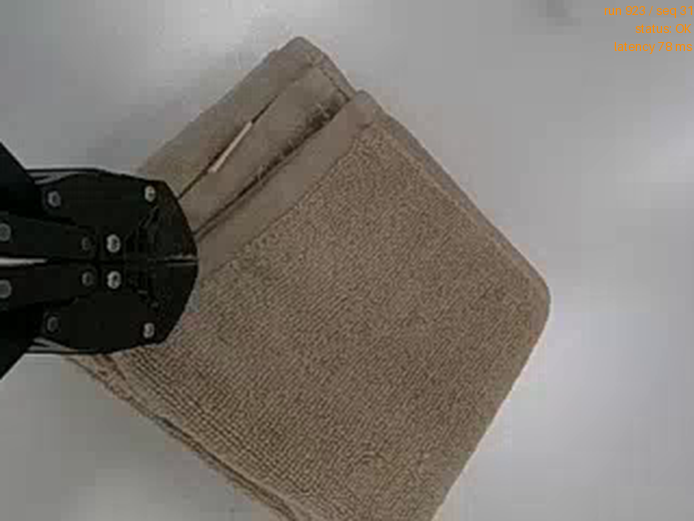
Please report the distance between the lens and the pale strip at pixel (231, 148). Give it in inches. 8.4 in
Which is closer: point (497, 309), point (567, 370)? Point (497, 309)
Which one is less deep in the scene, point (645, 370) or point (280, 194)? Point (280, 194)
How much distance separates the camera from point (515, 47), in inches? 13.1 in
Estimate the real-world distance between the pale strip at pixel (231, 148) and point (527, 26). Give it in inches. 10.1 in
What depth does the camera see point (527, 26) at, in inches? 13.4 in
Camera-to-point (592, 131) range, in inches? 14.1 in
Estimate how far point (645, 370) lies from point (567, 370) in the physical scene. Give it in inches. 3.3 in
